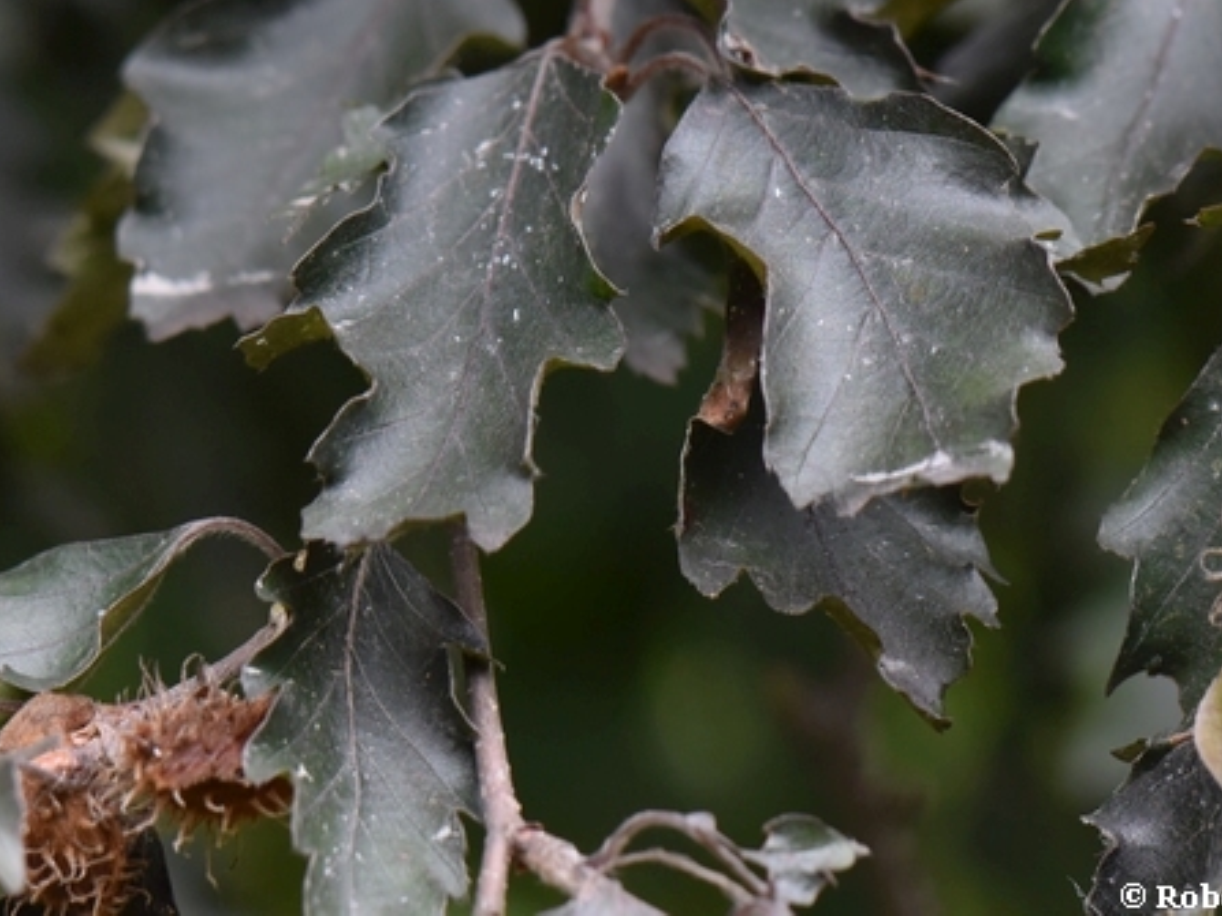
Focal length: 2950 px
I'd like to know the width of the wavy-edged leaf seen at (460, 299). Answer in inches.
1.2
how big is the wavy-edged leaf seen at (460, 299) lengthwise
Answer in inches.
1.9
